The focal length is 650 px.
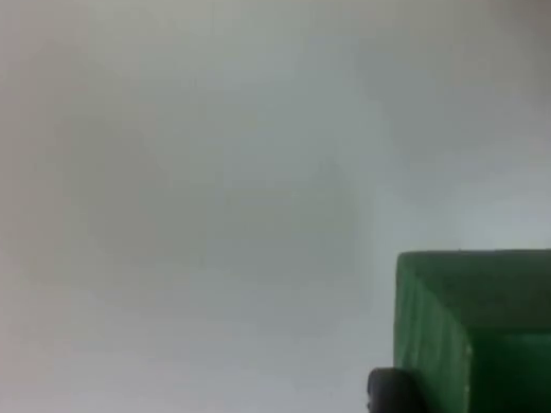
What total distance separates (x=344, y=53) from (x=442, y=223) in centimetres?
7.1

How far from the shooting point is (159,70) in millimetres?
233

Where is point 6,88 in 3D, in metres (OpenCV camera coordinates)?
(-0.093, -0.041, 0.233)

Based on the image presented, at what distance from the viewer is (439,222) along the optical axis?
0.237m

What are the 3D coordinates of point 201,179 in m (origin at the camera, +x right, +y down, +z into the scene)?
(-0.026, -0.010, 0.235)

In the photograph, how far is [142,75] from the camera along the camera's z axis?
233 mm

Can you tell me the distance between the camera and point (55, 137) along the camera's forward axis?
0.234m

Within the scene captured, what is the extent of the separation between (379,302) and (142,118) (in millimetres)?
109

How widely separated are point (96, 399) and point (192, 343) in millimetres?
40

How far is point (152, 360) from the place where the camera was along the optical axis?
0.237 m

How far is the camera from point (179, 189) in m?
0.235

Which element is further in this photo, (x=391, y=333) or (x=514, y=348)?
(x=391, y=333)

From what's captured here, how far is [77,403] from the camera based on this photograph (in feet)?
0.776

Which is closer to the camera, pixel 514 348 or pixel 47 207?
pixel 514 348

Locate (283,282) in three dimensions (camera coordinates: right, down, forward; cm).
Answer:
(0.3, 2.8, 23.7)

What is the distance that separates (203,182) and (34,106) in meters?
0.064

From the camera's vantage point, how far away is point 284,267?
0.237m

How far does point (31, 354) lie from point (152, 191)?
0.073 meters

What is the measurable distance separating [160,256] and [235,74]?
71mm

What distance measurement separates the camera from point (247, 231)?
0.236 meters
